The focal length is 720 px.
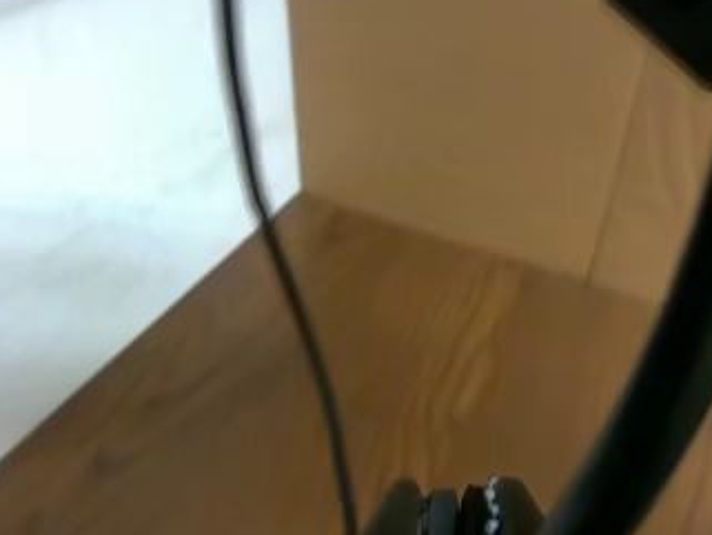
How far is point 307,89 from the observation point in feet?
3.003

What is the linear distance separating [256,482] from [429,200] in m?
0.429

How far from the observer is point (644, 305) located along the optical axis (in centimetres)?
84.6

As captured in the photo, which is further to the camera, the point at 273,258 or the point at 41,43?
the point at 273,258

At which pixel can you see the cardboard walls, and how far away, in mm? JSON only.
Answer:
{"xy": [453, 63], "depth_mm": 799}

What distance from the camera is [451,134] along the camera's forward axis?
0.856 m

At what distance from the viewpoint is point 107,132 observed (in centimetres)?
67.6

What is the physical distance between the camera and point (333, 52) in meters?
0.865

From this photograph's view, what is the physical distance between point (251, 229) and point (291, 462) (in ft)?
1.181

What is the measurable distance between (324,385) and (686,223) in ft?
1.434

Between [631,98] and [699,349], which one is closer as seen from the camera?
[699,349]

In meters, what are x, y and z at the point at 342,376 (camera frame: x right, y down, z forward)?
(-0.011, 0.112, 0.757)

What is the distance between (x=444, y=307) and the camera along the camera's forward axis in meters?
0.840

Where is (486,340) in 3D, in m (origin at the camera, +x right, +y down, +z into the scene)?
(0.148, 0.082, 0.796)

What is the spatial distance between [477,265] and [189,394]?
14.98 inches

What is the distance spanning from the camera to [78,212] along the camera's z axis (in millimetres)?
674

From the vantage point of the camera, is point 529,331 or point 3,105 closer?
point 3,105

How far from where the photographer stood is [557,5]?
70.5 centimetres
